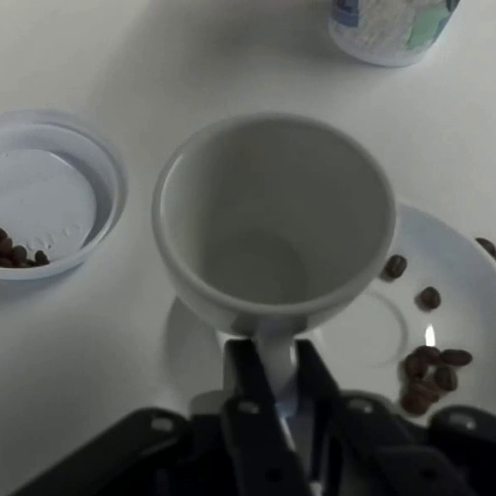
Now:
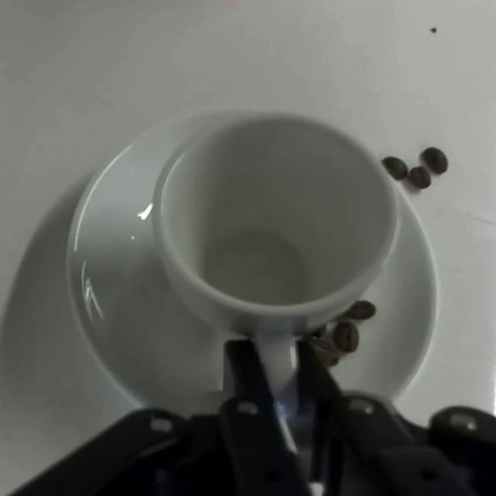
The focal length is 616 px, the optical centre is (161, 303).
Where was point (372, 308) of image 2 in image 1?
[468, 356]
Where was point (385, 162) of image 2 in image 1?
[479, 244]
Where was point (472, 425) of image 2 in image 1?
on the gripper
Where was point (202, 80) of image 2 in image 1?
hidden
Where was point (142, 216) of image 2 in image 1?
hidden
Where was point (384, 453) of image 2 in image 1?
on the gripper
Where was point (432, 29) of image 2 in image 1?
out of view
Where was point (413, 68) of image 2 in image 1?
out of view
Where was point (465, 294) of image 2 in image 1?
out of view
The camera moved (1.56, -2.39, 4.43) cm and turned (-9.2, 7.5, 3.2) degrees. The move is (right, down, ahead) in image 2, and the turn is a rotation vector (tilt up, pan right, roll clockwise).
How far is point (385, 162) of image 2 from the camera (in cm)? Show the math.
In image 1: (479, 244)
Lens distortion: small
With the camera's turn undone = (479, 244) rotated by (9.2, -7.5, -3.2) degrees = (384, 133)
Parallax in y = 133 - 162 = -29 px
Pixels from centre = 133 - 303 = -170 px
Depth = (focal length · move down - pixels from centre · move ahead) / parallax = (616 · (-2.39) - (-170) · 4.43) / (-29) = (-1472.24 - (-753.1)) / (-29) = -719.14 / (-29) = 24.8 cm
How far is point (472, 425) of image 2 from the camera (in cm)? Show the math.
In image 1: it moves with the camera, so can't triangulate
Estimated depth ≈ 11.8 cm
